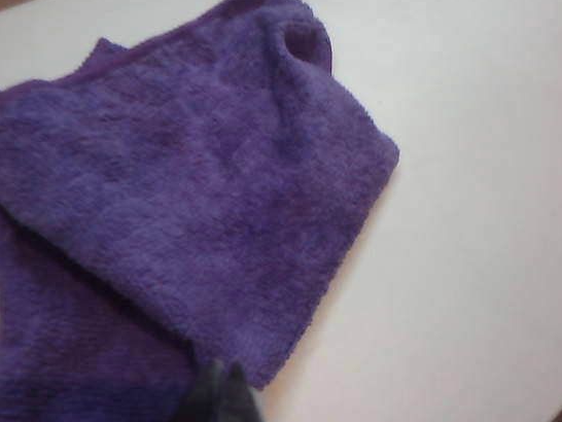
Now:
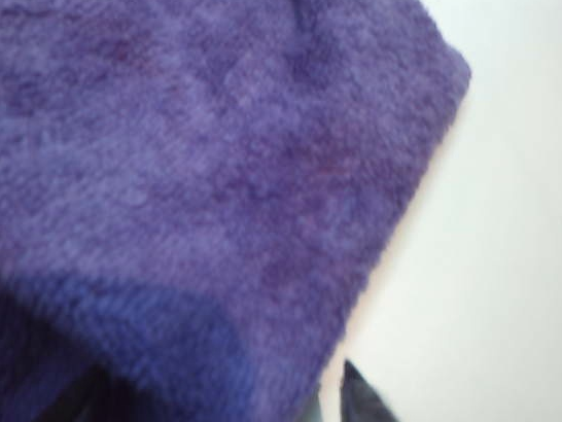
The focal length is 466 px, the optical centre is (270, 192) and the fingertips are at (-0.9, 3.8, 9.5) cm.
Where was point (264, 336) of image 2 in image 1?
[258, 318]
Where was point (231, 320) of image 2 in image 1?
[237, 308]
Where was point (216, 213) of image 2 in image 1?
[227, 243]
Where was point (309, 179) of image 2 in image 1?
[288, 220]
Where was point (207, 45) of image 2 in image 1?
[220, 134]
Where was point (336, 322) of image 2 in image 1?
[305, 311]
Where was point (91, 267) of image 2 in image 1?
[156, 268]
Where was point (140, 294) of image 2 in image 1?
[184, 286]
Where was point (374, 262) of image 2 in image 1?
[331, 274]
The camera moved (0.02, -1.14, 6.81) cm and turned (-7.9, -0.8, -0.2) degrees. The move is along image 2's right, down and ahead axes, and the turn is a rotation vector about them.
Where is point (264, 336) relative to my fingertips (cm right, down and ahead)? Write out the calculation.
In image 1: (258, 318)
Lens distortion: small
Corrected for the turn = (258, 318) rotated by (7.9, 0.8, 0.2) degrees = (264, 251)
Disparity in y = 251 - 336 = -85 px
Pixels from centre = 251 - 192 = 59 px
Depth = (focal length × move down - pixels from centre × move ahead) / disparity = (466 × (-1.14) - 59 × 6.81) / (-85) = (-531.24 - 401.79) / (-85) = -933.03 / (-85) = 11.0 cm
Right of the camera = (x - centre x) × depth / focal length = (264 - 270) × 11.0 / 466 = -0.1 cm
Down from the camera = (y - centre y) × depth / focal length = (336 - 192) × 11.0 / 466 = 3.4 cm
From the fingertips = (right, down, depth) - fingertips = (-0.1, 3.4, 11.0) - (-0.9, 3.8, 9.5) = (0.8, -0.4, 1.5) cm
If I closed now, would that point be between the fingertips? no
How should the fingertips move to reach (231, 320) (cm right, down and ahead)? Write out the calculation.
In image 1: (237, 308)
Lens distortion: small
Corrected for the turn = (237, 308) rotated by (7.9, 0.8, 0.2) degrees = (244, 241)
Disparity in y = 241 - 320 = -79 px
Pixels from centre = 241 - 192 = 49 px
Depth = (focal length × move down - pixels from centre × move ahead) / disparity = (466 × (-1.14) - 49 × 6.81) / (-79) = (-531.24 - 333.69) / (-79) = -864.93 / (-79) = 10.9 cm
Right of the camera = (x - centre x) × depth / focal length = (231 - 270) × 10.9 / 466 = -0.9 cm
Down from the camera = (y - centre y) × depth / focal length = (320 - 192) × 10.9 / 466 = 3.0 cm
From the fingertips = (right, down, depth) - fingertips = (-0.9, 3.0, 10.9) - (-0.9, 3.8, 9.5) = (0.0, -0.8, 1.4) cm
If I closed now, would that point be between the fingertips? no
